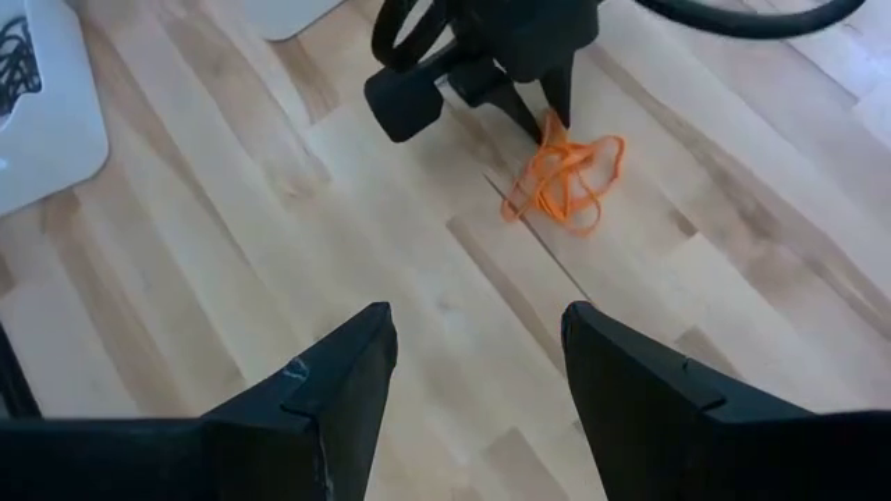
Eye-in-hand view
(1) How far is the white basket at (53, 139) displaced sideways from the gripper fingers?
Solution: Left: 293 millimetres
(2) Along the gripper's pointing direction, how far is the fingertip plane from the white basket at (53, 139)?
Solution: 236 millimetres
(3) In the wrist cam, what up/down offset separates the end effector's pointing axis from the white basket at (53, 139)?
Solution: Up: 16 millimetres
